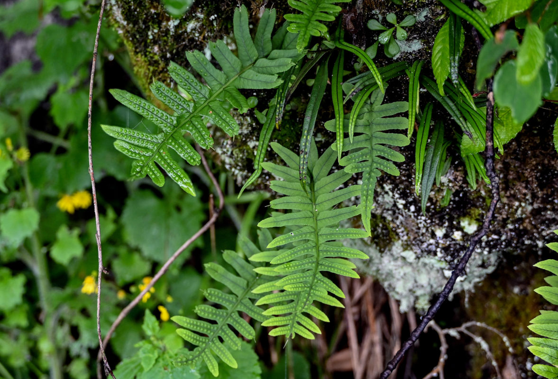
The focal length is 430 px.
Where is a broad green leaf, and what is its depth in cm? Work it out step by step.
Pixel: (441, 56)
Opposite edges: (440, 94), (446, 21)
Apparent span = √((446 − 440)² + (94 − 21)²) = 73 px
Actual span ≈ 5.3 cm
Depth = focal length × actual span / apparent span = 430 × 5.3 / 73 = 31.2 cm
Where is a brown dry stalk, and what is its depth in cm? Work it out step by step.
Pixel: (170, 258)
Opposite edges: (97, 374), (217, 183)
Apparent span = √((217 − 97)² + (374 − 183)²) = 226 px
Actual span ≈ 22.8 cm
Depth = focal length × actual span / apparent span = 430 × 22.8 / 226 = 43.4 cm
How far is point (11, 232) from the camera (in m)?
0.519
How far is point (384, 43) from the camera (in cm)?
33.6
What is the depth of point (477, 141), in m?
0.318
